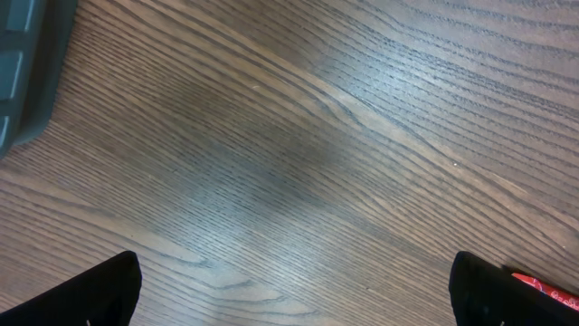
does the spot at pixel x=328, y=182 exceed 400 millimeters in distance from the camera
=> Nope
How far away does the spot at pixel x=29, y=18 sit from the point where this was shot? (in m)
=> Around 0.143 meters.
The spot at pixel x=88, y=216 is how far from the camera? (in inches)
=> Looks like 9.0 inches.
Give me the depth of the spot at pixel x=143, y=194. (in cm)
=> Close to 22.1 centimeters.
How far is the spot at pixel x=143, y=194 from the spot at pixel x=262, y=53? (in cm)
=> Around 13.6 centimeters, point to point.
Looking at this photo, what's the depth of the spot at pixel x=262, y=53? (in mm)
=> Roughly 188 millimeters from the viewpoint.
